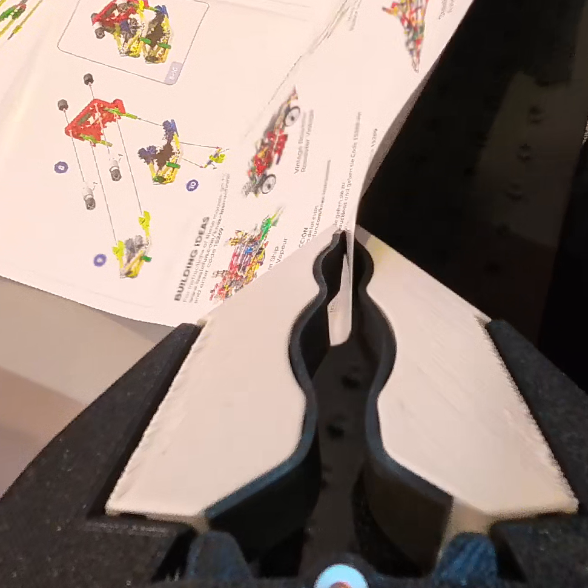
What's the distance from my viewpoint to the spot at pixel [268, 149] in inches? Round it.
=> 10 in
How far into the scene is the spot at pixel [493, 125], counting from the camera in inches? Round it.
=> 9 in
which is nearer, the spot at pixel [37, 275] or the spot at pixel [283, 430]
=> the spot at pixel [283, 430]
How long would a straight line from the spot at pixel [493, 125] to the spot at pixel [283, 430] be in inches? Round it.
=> 8 in
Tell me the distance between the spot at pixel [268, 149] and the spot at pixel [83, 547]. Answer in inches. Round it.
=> 8 in
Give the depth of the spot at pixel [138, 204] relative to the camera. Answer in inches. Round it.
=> 10 in
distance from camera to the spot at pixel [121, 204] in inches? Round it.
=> 10 in
